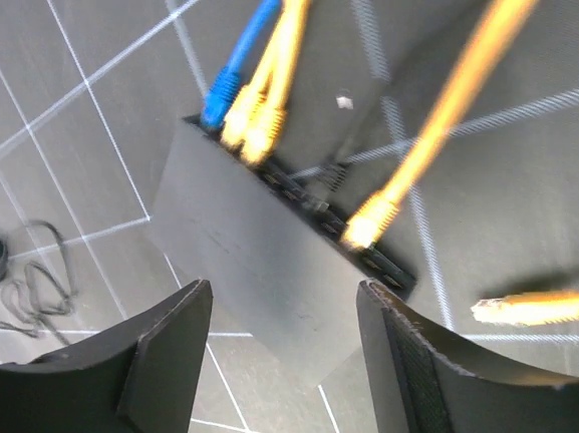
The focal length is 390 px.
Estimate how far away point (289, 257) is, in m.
0.218
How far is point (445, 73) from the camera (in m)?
0.165
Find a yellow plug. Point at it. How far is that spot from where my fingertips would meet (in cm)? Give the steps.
Where the fingertips would meet: at (283, 287), depth ≈ 14.9 cm
Yellow plug: at (533, 308), depth ≈ 17.1 cm
Ahead = object depth − fingertip depth = 17.1 − 14.9 = 2.2 cm
Right of the fingertips ≈ 11.0 cm
Down from the fingertips ≈ 1.2 cm
Distance = √(ahead² + right² + down²) = √(2.2² + 11.0² + 1.2²) = 11.3 cm
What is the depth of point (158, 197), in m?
0.255
